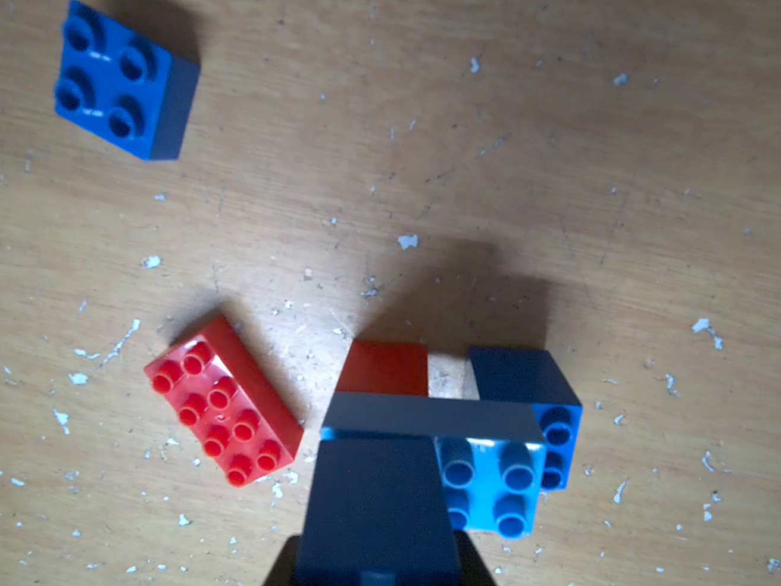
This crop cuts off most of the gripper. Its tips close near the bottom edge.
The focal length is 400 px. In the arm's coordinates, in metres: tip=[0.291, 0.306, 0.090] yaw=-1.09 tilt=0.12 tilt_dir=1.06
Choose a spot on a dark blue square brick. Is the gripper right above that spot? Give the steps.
Dark blue square brick: at (375, 505)
Going straight down, the gripper lands at: (365, 557)
Offset right in the picture ≈ 0.002 m
Offset up in the picture ≈ 0.021 m
Picture right, in the arm's axes = (cos(yaw), sin(yaw)) = (cos(-1.09), sin(-1.09)) = (0.462, -0.887)
Picture up, in the arm's axes = (-sin(yaw), cos(yaw)) = (0.887, 0.462)
Move = offset right · picture right + offset up · picture up = 0.002 · (0.462, -0.887) + 0.021 · (0.887, 0.462) = (0.020, 0.008) m
Target = tip + move = (0.291, 0.306) + (0.020, 0.008) = (0.311, 0.314) m
Distance to move = √(0.020² + 0.008²) = 0.022 m
Lined up (within 0.02 m)? 0.022 ≥ 0.02, so no
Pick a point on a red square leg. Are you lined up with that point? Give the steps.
Red square leg: at (384, 371)
Going straight down, the gripper lands at: (365, 557)
Offset right in the picture ≈ 0.003 m
Offset up in the picture ≈ 0.016 m
Picture right, in the arm's axes = (cos(yaw), sin(yaw)) = (cos(-1.09), sin(-1.09)) = (0.462, -0.887)
Picture up, in the arm's axes = (-sin(yaw), cos(yaw)) = (0.887, 0.462)
Move = offset right · picture right + offset up · picture up = 0.003 · (0.462, -0.887) + 0.016 · (0.887, 0.462) = (0.016, 0.005) m
Target = tip + move = (0.291, 0.306) + (0.016, 0.005) = (0.307, 0.311) m
Distance to move = √(0.016² + 0.005²) = 0.017 m
Lined up (within 0.02 m)? 0.017 < 0.02, so yes
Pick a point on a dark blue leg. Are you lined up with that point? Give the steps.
Dark blue leg: at (521, 377)
Going straight down, the gripper lands at: (365, 557)
Offset right in the picture ≈ 0.051 m
Offset up in the picture ≈ 0.016 m
Picture right, in the arm's axes = (cos(yaw), sin(yaw)) = (cos(-1.09), sin(-1.09)) = (0.462, -0.887)
Picture up, in the arm's axes = (-sin(yaw), cos(yaw)) = (0.887, 0.462)
Move = offset right · picture right + offset up · picture up = 0.051 · (0.462, -0.887) + 0.016 · (0.887, 0.462) = (0.038, -0.038) m
Target = tip + move = (0.291, 0.306) + (0.038, -0.038) = (0.329, 0.268) m
Distance to move = √(0.038² + (-0.038)²) = 0.054 m
Lined up (within 0.02 m)? 0.054 ≥ 0.02, so no
